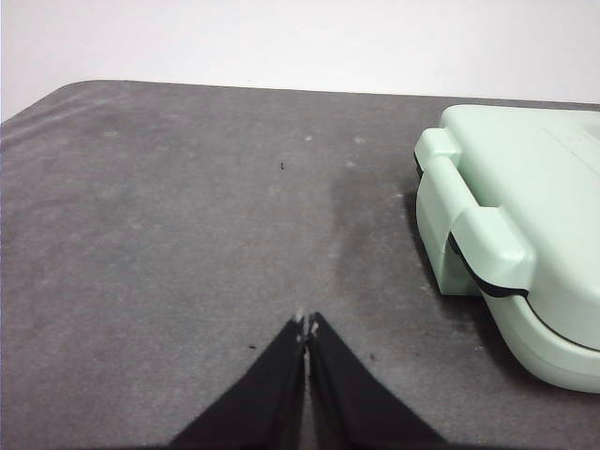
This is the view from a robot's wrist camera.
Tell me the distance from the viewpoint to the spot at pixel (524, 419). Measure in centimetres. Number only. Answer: 22.8
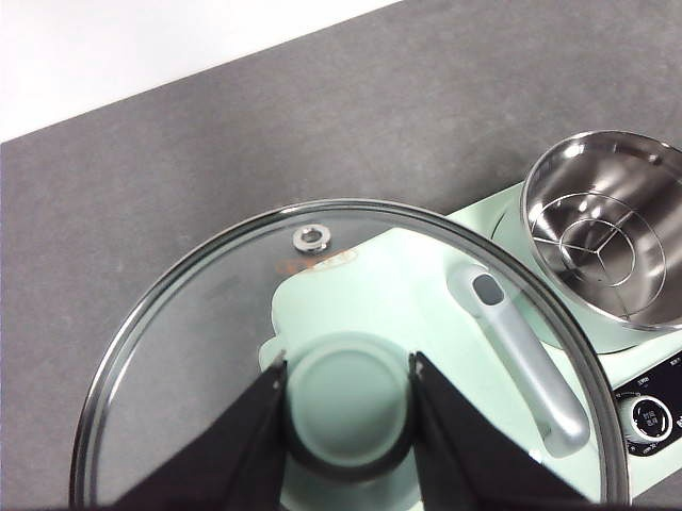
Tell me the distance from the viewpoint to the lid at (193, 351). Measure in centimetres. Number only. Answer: 39.4
